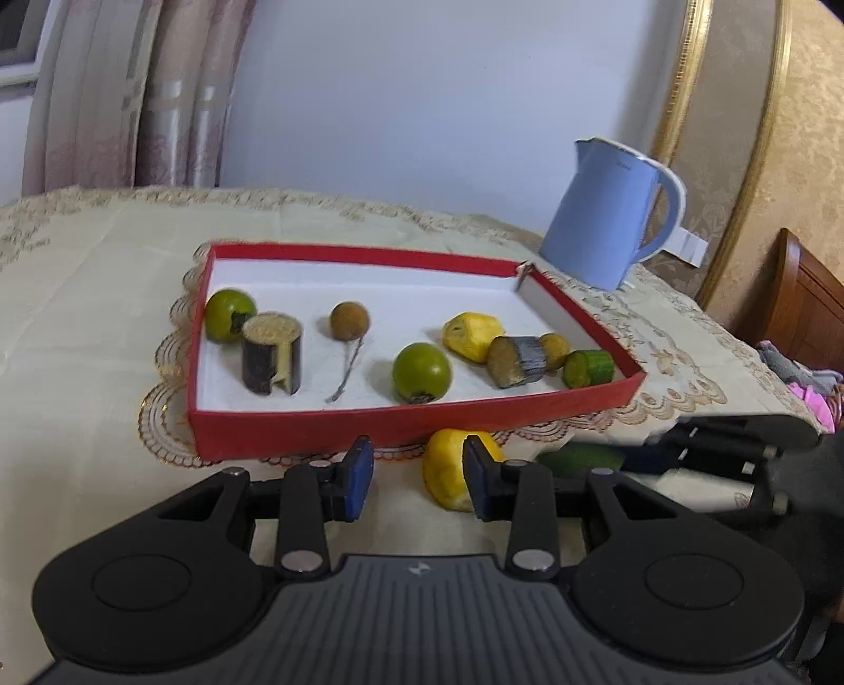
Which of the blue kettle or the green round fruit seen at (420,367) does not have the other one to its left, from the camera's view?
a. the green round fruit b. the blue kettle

a

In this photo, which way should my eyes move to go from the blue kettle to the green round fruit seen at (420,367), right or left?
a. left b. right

a

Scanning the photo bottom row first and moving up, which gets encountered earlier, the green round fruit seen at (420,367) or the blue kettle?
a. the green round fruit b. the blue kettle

a

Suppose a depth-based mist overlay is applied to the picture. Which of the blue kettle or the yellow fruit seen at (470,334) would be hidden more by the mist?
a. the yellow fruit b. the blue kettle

b

